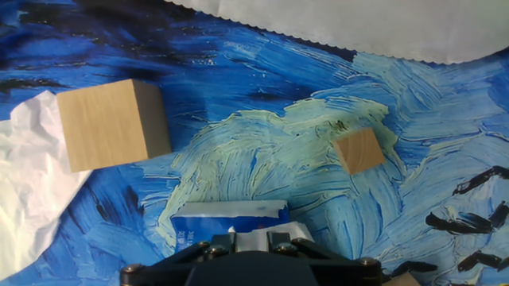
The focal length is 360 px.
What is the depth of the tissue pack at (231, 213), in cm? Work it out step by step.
True size ≈ 9.4 cm
Edges: (174, 228), (285, 200)
Apparent size = sqrt((285 - 174)^2 + (228 - 200)^2) = 114 px
Depth = focal length * true size / apparent size = 360 * 9.4 / 114 = 29.7 cm
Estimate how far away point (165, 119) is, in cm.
31.7
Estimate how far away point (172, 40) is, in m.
0.315
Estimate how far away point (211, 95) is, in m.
0.315
